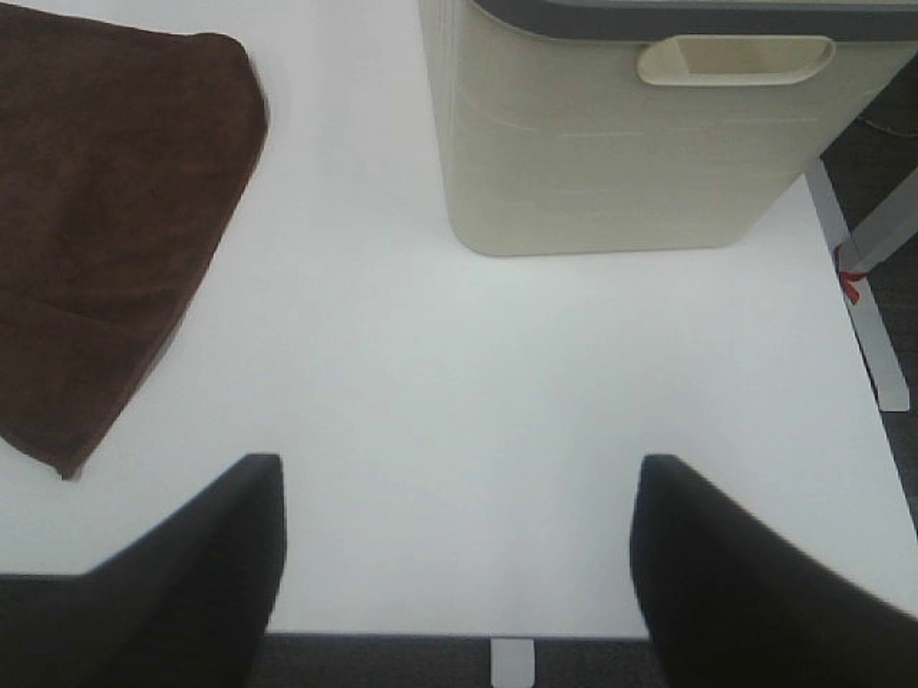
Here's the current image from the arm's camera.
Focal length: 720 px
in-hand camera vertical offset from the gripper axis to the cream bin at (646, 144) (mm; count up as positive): 23
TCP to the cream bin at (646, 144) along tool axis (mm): 282
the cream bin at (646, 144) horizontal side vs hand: right
